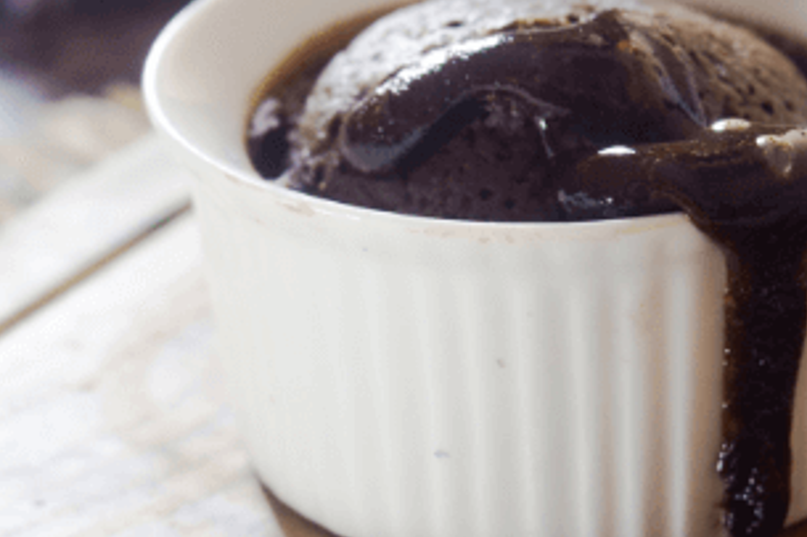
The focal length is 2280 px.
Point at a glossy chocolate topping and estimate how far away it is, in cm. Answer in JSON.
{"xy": [631, 167], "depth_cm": 24.1}
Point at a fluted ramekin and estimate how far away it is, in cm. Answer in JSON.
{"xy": [549, 313], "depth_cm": 23.8}
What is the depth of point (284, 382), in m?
0.255
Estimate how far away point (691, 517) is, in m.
0.253
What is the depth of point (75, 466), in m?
0.278
